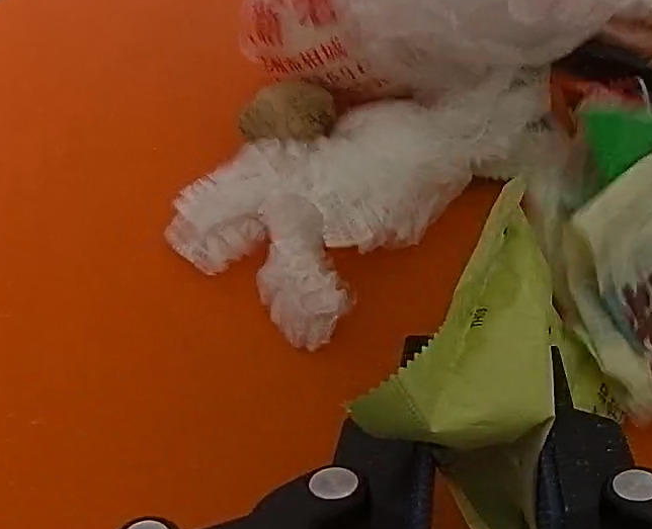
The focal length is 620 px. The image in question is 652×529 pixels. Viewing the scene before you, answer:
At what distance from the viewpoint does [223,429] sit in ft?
0.575

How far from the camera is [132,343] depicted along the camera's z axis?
189 mm

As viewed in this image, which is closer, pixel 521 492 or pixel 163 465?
pixel 521 492

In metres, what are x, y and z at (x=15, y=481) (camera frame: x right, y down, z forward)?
(-0.096, 0.067, 0.167)

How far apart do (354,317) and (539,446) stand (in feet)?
0.359

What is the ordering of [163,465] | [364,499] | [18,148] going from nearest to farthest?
[364,499], [163,465], [18,148]

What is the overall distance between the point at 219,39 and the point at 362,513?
0.222 m

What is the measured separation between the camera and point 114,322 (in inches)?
7.57

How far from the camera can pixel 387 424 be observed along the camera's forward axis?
0.286ft

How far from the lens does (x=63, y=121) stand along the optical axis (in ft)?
0.767

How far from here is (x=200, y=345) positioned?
18.8cm

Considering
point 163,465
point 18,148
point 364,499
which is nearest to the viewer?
point 364,499

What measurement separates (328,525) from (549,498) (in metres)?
0.028

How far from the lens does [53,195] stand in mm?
216

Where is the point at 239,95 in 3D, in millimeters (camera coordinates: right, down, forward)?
(-35, -64, 238)

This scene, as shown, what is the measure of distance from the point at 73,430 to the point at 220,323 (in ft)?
0.189

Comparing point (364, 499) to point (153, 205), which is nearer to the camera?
point (364, 499)

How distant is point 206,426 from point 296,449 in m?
0.027

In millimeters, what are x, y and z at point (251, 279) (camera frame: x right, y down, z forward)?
(-24, 5, 198)

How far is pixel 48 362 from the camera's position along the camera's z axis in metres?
0.186

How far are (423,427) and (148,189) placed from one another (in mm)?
161

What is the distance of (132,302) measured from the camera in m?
0.195
